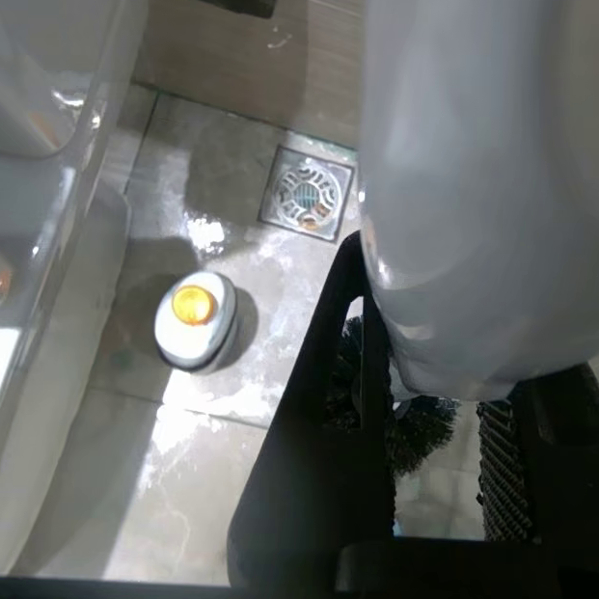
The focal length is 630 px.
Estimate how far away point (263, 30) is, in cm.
57.8
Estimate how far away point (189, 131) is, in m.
0.758
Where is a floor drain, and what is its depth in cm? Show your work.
Position in the image: (307, 193)
Edges: (268, 183), (343, 204)
Apparent size = √((343 − 268)² + (204 − 183)²) = 78 px
Physical size ≈ 9.6 cm
Distance from the camera = focal length × physical size ÷ apparent size = 630 × 9.6 ÷ 78 = 77.5 cm
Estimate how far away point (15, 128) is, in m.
0.248
